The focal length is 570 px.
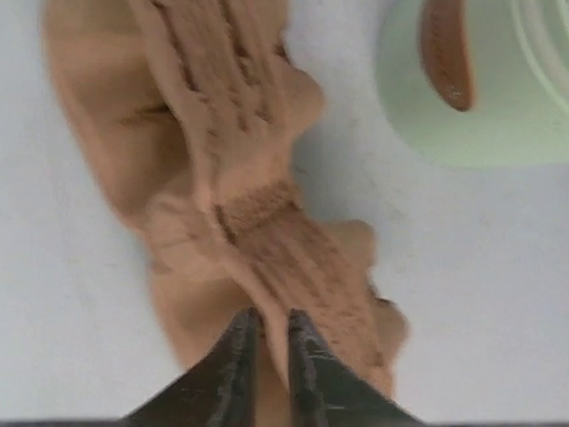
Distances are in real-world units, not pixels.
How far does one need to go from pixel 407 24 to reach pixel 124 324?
0.196 meters

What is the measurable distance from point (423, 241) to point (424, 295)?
0.029 m

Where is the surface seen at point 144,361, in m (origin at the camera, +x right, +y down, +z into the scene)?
(-0.073, 0.077, 0.288)

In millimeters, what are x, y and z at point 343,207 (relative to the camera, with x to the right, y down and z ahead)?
(30, -3, 296)

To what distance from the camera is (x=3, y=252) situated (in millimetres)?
278

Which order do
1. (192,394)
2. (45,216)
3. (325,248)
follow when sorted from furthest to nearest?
1. (45,216)
2. (325,248)
3. (192,394)

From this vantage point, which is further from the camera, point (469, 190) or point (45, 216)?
point (469, 190)

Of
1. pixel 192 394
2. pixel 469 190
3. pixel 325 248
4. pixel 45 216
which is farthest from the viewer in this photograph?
pixel 469 190

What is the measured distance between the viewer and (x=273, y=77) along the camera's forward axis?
207 mm

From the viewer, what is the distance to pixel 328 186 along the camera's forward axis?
0.294 m

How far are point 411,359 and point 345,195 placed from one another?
0.096 m

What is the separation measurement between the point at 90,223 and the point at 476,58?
193mm

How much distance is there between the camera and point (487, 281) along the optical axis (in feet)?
1.005

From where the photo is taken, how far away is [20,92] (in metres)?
0.276

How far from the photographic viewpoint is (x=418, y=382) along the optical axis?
305 millimetres

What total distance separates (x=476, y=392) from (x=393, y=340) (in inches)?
4.12

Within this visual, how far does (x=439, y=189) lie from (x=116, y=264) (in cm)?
17.2

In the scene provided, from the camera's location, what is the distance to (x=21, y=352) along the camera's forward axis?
281mm

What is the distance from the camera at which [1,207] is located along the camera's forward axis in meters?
0.277

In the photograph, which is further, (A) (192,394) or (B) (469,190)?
(B) (469,190)

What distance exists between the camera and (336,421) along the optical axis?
0.081 meters

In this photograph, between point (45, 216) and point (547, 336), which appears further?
point (547, 336)

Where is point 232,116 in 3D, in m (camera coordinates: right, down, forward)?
(-0.018, -0.033, 0.196)
